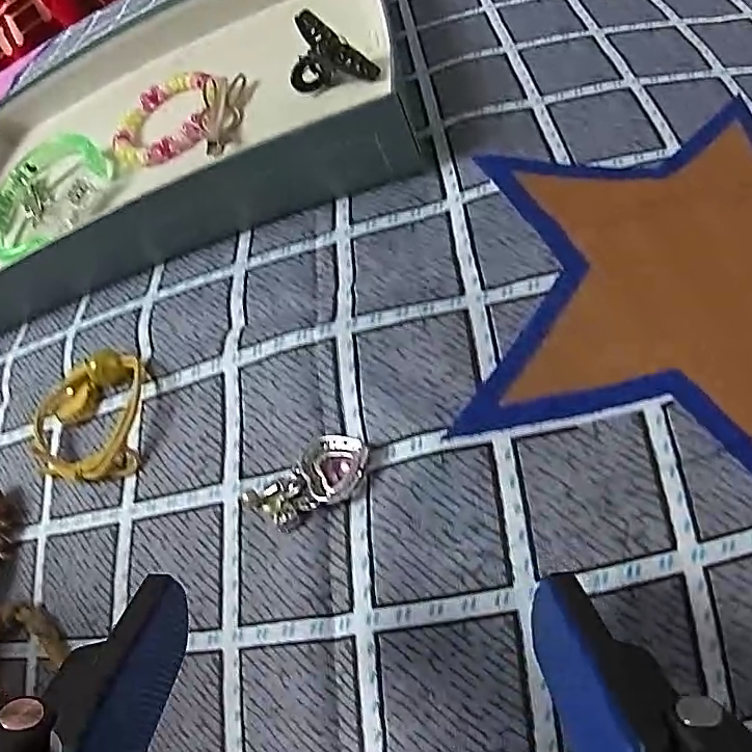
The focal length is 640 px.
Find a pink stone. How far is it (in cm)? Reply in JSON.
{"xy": [318, 485], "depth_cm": 17.0}
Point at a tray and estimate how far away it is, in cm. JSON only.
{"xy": [167, 236], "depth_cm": 22.8}
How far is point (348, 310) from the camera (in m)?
0.194
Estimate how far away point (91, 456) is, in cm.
20.0
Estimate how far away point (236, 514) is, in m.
0.178
